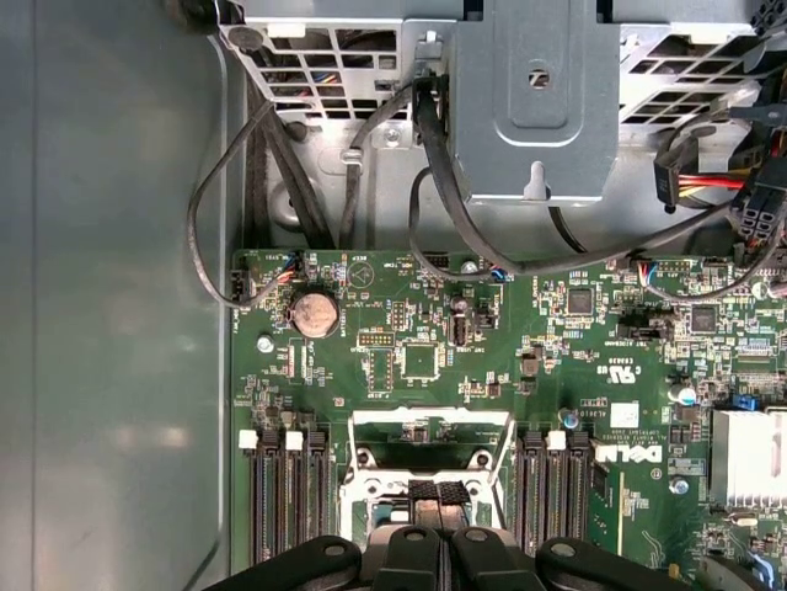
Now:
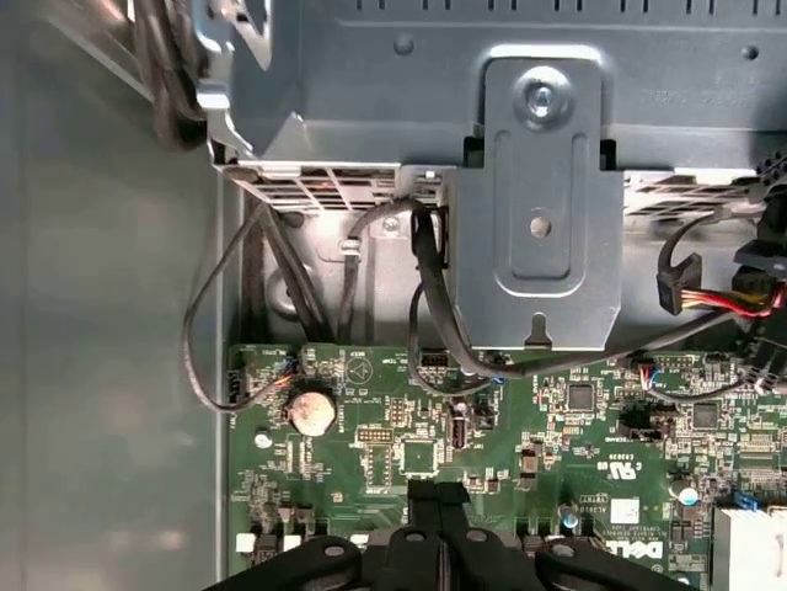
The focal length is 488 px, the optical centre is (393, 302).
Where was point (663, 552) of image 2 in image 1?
[662, 456]
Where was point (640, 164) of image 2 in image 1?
[636, 17]
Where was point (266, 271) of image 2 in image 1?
[269, 183]
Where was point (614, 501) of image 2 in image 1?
[613, 405]
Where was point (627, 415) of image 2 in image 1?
[626, 319]
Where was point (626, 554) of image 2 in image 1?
[626, 458]
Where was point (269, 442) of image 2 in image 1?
[272, 346]
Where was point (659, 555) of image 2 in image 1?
[659, 459]
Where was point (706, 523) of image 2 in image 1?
[705, 427]
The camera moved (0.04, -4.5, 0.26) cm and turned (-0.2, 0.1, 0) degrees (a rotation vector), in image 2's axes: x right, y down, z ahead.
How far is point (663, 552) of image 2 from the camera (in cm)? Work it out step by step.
Match in image 1: (662, 456)
Lens distortion: small
With the camera's turn undone = (662, 456) rotated by (0.2, -0.1, 0) degrees = (661, 454)
Parallax in y = 454 - 552 = -98 px
Pixels from centre = 454 - 302 = 152 px
Depth = (focal length * move down - pixels from centre * move ahead) / parallax = (488 * (-4.5) - 152 * 0.26) / (-98) = (-2196 - 39.52) / (-98) = -2235.52 / (-98) = 22.8 cm
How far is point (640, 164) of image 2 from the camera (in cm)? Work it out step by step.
Match in image 1: (636, 17)
Lens distortion: small
With the camera's turn undone = (636, 17) rotated by (0.2, -0.1, 0) degrees = (635, 15)
Parallax in y = 15 - 164 = -149 px
Pixels from centre = 15 - 302 = -287 px
Depth = (focal length * move down - pixels from centre * move ahead) / parallax = (488 * (-4.5) - (-287) * 0.26) / (-149) = (-2196 - (-74.62)) / (-149) = -2121.38 / (-149) = 14.2 cm
